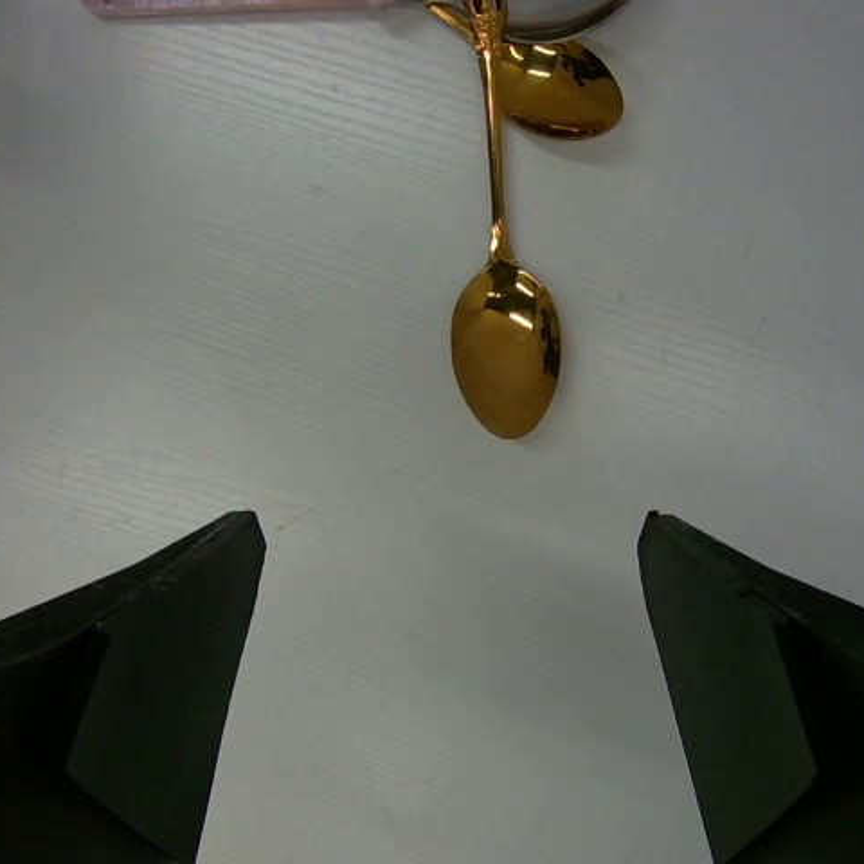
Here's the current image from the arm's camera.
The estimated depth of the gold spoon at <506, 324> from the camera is 0.262 m.
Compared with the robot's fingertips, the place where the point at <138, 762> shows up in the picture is lower.
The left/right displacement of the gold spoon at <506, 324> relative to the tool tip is 0.022 m right.
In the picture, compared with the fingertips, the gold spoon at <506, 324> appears higher.
